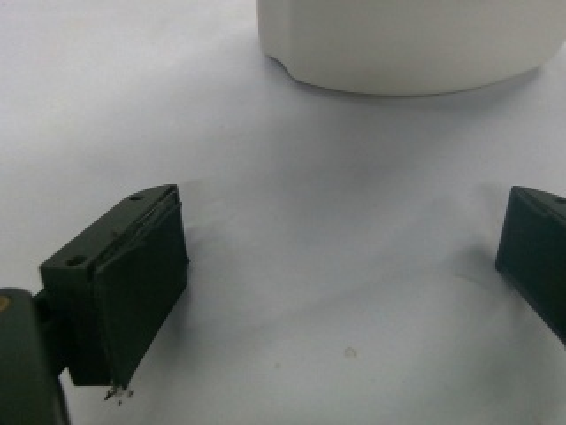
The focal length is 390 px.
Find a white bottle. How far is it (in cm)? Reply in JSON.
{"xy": [397, 48], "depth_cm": 10.9}
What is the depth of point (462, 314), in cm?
9.8
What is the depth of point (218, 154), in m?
0.116
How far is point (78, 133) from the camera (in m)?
0.119
